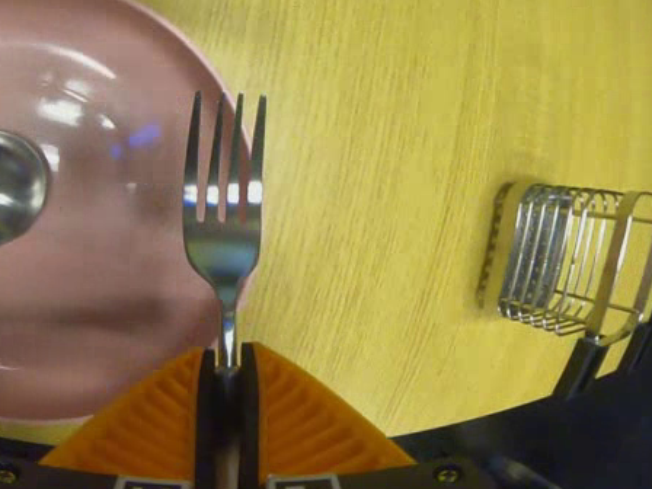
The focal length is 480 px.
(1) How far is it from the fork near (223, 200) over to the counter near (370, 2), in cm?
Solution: 17 centimeters
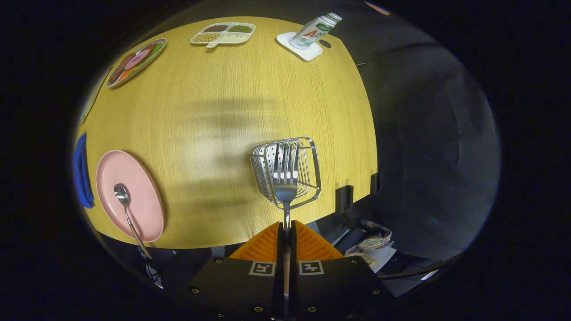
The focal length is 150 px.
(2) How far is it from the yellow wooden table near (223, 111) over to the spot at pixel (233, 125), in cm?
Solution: 4 centimeters
